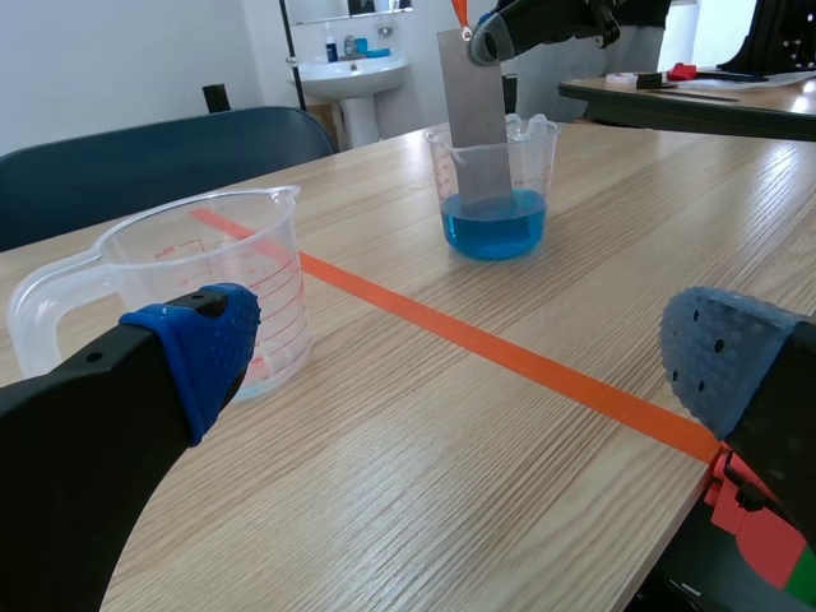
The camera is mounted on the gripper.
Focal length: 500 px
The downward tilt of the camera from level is 29°.
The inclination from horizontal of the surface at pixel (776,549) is 79°.
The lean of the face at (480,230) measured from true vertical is 3°.
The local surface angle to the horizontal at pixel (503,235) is 85°.
